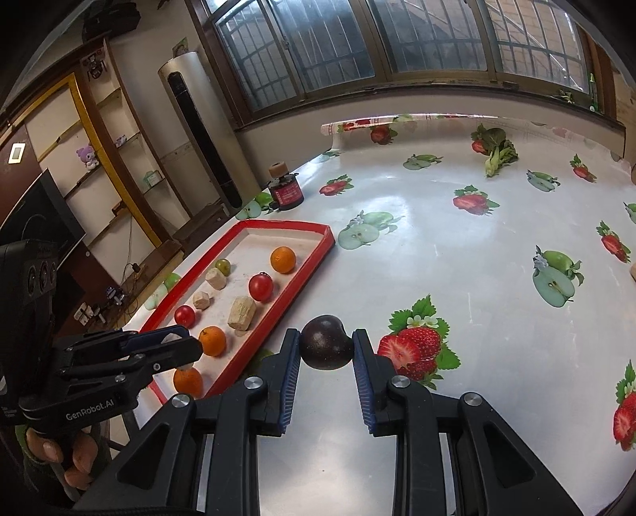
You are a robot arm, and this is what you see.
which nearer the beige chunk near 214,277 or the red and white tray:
The beige chunk.
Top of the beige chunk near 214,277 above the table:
2.9 cm.
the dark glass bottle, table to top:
8.5 cm.
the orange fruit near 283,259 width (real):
3.3 cm.
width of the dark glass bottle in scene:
5.6 cm.
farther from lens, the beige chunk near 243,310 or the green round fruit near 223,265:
The green round fruit.
